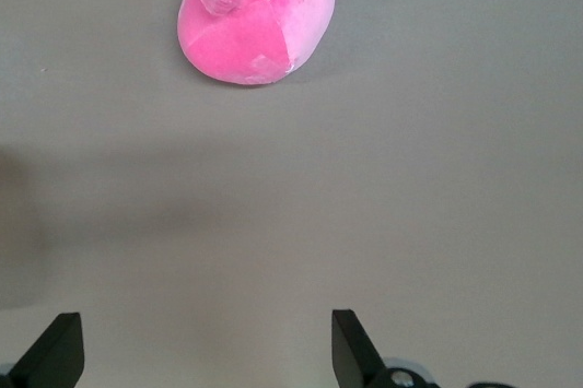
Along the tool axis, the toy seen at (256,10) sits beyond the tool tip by 0.286 m.
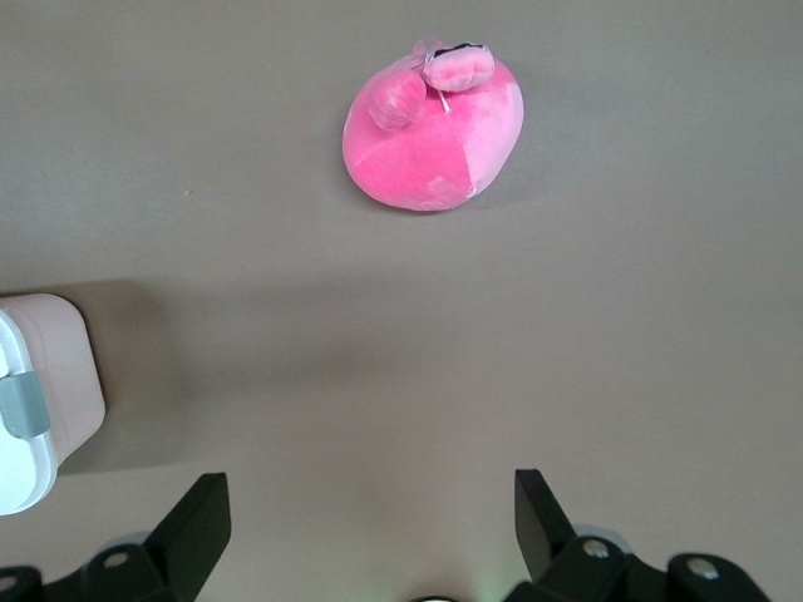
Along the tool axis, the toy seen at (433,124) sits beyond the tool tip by 0.284 m.
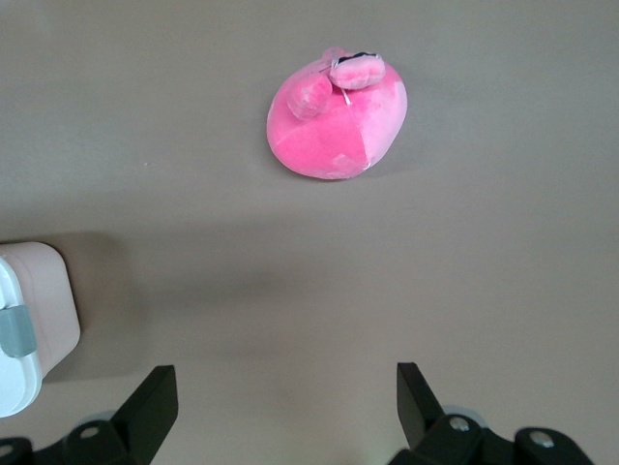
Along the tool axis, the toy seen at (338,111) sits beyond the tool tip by 0.279 m.
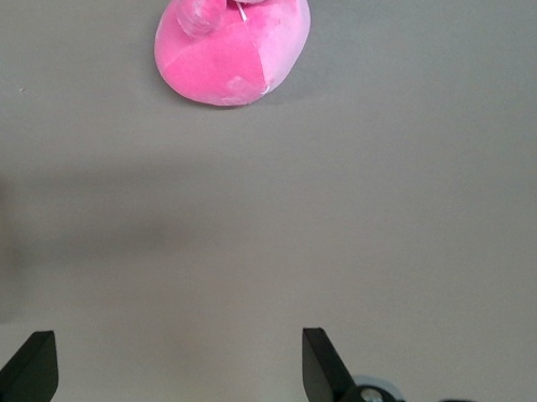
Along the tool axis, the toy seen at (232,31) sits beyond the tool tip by 0.285 m.
